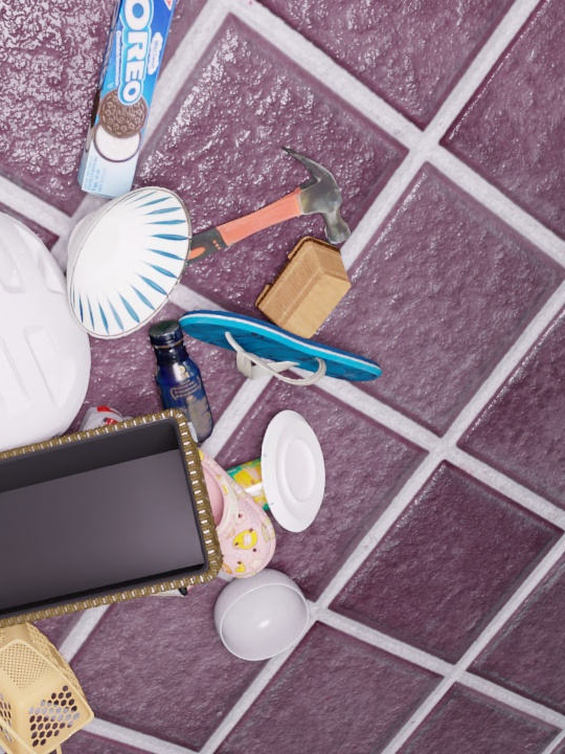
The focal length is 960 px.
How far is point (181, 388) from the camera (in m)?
1.16
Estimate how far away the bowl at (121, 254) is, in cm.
105.4
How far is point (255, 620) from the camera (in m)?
1.33
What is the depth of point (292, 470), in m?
1.24
